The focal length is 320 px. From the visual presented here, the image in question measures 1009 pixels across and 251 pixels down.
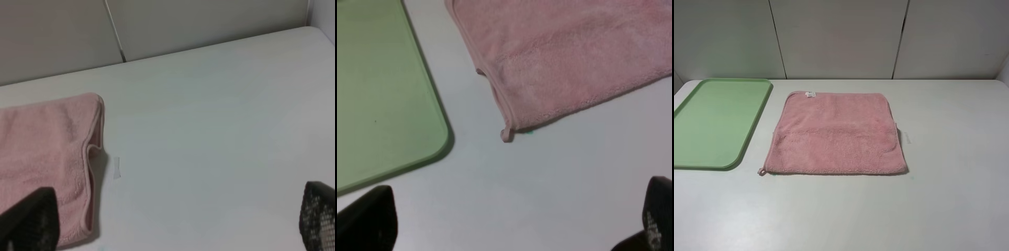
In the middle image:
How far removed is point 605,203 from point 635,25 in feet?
0.980

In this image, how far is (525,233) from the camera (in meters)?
0.343

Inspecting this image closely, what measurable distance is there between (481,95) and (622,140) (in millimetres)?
197

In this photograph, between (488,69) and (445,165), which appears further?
(488,69)

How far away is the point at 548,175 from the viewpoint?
380mm

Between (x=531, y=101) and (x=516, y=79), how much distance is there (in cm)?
4.4

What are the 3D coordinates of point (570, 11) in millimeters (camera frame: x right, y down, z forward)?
(110, -186, 528)

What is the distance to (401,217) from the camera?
0.355 metres

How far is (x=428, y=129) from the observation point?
0.418 metres

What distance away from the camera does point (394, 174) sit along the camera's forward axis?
386 mm

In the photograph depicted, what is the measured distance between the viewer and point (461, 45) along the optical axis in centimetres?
50.9

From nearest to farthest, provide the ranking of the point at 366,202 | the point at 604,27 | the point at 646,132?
the point at 366,202
the point at 646,132
the point at 604,27

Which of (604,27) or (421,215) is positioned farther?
(604,27)

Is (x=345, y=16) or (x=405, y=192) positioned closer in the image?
(x=405, y=192)

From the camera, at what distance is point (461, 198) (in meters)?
0.367

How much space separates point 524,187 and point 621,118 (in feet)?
0.536

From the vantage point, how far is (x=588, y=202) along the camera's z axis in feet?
1.181

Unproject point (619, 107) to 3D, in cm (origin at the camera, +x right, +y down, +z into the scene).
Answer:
(15.7, -2.3, 43.2)

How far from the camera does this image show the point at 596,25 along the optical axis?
1.663 ft

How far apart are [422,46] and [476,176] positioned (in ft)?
0.812

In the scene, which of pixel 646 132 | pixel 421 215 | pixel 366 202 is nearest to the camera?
pixel 366 202

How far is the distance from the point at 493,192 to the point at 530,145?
3.05 inches

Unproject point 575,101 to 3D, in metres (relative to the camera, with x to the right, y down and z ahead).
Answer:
(0.095, -0.031, 0.427)
